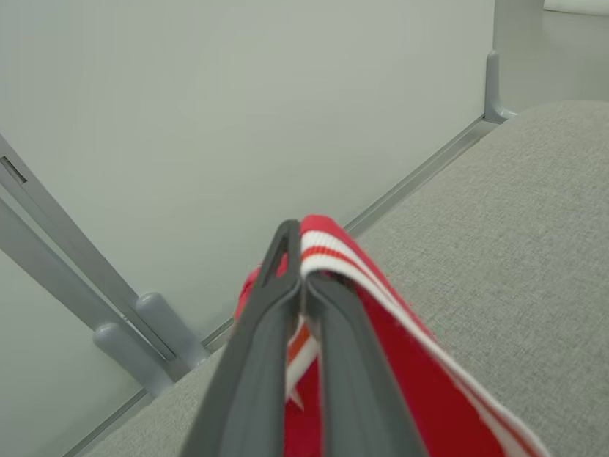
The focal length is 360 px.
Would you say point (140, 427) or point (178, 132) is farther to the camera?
point (178, 132)

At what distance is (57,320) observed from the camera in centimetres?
48.5

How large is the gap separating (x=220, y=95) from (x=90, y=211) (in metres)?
0.23

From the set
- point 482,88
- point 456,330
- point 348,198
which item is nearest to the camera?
point 456,330

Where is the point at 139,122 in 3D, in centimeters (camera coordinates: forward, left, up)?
(44.1, 21.0, 13.5)

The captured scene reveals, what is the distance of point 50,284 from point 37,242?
0.07m

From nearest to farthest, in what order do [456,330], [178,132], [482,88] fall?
[456,330] → [178,132] → [482,88]

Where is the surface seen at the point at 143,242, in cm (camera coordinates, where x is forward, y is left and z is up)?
(51.5, 23.5, -2.0)

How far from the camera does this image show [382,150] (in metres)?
0.76

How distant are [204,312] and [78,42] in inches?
17.87

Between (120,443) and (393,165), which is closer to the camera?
(120,443)

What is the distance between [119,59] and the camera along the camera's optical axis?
398 mm

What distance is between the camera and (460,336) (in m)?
0.25

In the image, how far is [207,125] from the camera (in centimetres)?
49.7

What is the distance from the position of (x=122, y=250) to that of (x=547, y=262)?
49.8 centimetres

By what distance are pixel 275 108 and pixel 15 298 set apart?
1.452 ft

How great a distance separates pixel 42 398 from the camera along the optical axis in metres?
0.52

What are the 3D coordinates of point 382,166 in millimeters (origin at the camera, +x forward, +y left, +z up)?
(779, -170, 135)

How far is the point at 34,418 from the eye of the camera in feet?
1.70

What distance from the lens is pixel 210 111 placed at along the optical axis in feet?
1.61

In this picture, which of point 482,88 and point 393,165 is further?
point 482,88

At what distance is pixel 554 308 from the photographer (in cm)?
24.5

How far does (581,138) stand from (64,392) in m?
0.77
